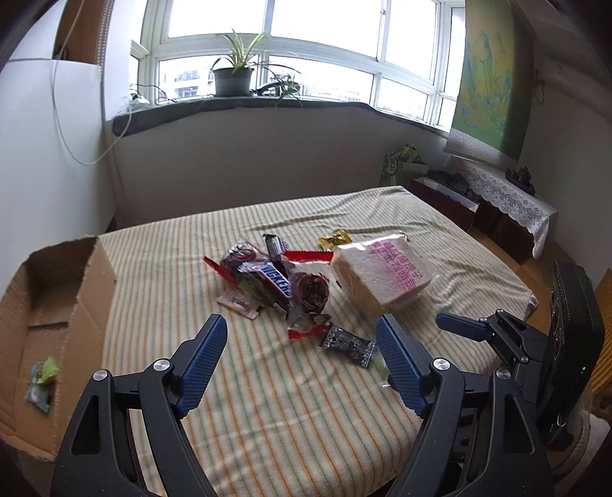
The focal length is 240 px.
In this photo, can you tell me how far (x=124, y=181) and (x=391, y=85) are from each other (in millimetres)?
1939

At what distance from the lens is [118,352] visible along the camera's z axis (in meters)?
0.163

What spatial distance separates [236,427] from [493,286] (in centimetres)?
39.7

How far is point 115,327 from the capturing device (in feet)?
0.603

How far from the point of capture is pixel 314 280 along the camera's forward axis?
218 mm

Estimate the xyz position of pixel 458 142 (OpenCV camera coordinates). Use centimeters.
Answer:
(88.8, -63.5, 100.3)

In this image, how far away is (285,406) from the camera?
0.515 ft

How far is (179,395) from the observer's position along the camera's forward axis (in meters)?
0.061

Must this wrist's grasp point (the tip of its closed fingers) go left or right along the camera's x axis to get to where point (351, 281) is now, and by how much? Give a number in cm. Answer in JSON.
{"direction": "right", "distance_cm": 5.0}

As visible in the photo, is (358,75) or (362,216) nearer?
(362,216)

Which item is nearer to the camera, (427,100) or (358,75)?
(358,75)

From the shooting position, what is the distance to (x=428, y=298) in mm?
263

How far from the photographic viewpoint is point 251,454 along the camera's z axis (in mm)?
121

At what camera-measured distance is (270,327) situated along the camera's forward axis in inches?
8.60

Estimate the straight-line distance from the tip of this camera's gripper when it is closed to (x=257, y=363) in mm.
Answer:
90

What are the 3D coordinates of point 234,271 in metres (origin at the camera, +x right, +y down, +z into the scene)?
(-0.072, 0.018, 0.245)

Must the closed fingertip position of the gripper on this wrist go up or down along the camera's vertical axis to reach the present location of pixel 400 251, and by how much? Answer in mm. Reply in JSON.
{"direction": "up", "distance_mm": 38}

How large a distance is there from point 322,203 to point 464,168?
1.129 metres

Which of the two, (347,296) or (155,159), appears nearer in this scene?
(347,296)

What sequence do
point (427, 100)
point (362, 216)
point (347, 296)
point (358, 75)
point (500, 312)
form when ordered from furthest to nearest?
point (427, 100) > point (358, 75) > point (362, 216) > point (347, 296) > point (500, 312)

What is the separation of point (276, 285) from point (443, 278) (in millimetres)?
240

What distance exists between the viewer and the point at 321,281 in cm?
22.2

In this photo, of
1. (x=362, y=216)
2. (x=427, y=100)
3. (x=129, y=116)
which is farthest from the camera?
(x=427, y=100)

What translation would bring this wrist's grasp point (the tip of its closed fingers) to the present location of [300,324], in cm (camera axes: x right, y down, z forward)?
(-0.1, 2.9, 7.9)

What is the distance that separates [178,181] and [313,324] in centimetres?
69.6

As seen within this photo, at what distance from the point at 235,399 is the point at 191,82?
156.1 centimetres

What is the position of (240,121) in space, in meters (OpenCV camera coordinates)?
(-0.196, -0.423, 0.644)
